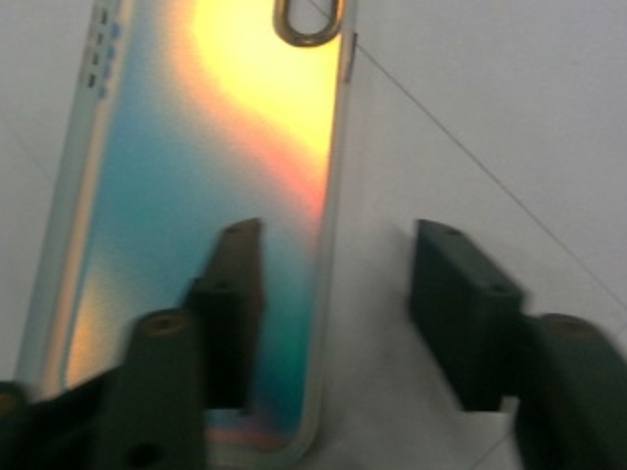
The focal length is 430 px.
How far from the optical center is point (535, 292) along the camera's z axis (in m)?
0.110

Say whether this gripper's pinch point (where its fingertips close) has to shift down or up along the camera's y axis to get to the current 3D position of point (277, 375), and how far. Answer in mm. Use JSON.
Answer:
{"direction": "down", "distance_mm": 30}

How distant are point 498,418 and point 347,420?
37mm

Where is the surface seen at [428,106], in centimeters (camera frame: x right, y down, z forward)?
(3.2, -3.6, 11.9)

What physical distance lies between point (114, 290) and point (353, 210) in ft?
0.225

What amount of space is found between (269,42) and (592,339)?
108 mm

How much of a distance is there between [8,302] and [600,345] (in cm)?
13.7

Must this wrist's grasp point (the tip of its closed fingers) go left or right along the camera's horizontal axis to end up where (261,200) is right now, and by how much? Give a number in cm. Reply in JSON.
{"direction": "left", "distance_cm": 1.9}

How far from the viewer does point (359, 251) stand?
114 mm

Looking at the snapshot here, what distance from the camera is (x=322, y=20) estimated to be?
0.125 m

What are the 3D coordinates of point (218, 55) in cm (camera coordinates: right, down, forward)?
(-2.8, -5.3, 12.4)

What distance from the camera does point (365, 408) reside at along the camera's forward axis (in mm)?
107

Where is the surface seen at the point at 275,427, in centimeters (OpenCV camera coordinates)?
(-1.0, 4.9, 10.7)

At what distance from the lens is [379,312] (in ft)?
0.364

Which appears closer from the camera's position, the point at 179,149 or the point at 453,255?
the point at 453,255

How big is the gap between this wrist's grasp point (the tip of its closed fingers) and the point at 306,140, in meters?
0.034

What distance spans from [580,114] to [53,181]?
0.149m

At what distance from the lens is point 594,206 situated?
0.113 m

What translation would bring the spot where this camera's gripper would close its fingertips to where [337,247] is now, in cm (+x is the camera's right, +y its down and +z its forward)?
(0.1, -0.3, 0.1)

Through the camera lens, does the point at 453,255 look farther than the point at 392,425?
No

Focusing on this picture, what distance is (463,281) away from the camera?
0.238 feet

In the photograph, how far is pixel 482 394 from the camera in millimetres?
73

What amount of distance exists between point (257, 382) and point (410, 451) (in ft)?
0.135

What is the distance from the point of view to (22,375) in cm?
11.2
